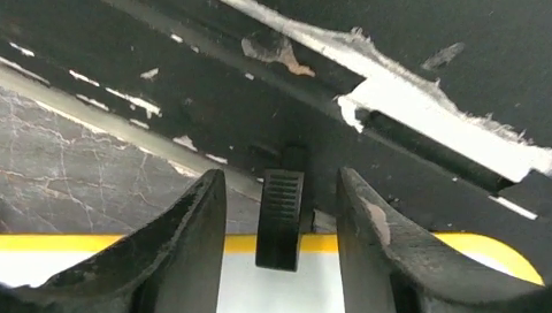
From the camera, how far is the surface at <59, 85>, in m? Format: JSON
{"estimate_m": 0.165}
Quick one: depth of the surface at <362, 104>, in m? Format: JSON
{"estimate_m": 0.157}
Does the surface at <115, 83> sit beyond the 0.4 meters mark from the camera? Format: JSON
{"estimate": false}
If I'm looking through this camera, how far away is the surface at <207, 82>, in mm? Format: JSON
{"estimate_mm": 158}
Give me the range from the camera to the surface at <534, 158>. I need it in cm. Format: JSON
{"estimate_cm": 16.2}
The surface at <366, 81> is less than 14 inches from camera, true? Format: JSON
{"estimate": true}
